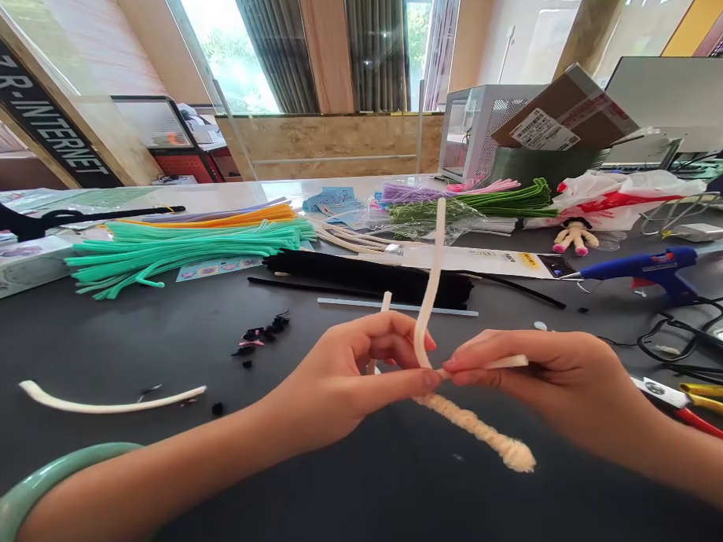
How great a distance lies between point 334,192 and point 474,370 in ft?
2.30

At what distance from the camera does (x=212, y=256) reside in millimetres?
454

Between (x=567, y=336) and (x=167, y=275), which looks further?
(x=167, y=275)

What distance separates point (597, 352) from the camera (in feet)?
0.37

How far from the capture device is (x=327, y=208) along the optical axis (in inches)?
26.59

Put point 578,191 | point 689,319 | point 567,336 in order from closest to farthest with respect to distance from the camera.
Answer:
point 567,336, point 689,319, point 578,191

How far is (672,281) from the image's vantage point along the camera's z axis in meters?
0.26

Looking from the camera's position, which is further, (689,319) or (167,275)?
(167,275)

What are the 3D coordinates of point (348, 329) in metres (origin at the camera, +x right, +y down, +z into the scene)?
(-0.008, 0.049, 0.158)

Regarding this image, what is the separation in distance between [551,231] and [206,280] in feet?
2.14

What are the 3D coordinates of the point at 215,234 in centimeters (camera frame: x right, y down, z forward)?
(-25.7, -8.6, 47.3)

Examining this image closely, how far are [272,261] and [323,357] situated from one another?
12.56 inches

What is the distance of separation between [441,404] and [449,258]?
11.30 inches

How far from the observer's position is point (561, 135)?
487 millimetres

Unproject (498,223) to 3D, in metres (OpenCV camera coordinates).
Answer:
(0.265, -0.124, 0.451)

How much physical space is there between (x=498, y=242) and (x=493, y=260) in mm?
110

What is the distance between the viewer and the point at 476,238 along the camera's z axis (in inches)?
18.20

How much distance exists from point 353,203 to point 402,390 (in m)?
0.67

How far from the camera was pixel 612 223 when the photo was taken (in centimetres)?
41.5

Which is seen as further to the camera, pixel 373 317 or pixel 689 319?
pixel 689 319

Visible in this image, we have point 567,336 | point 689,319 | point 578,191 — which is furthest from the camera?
point 578,191

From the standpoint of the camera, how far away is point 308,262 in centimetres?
41.0

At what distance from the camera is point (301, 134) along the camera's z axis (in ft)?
7.07
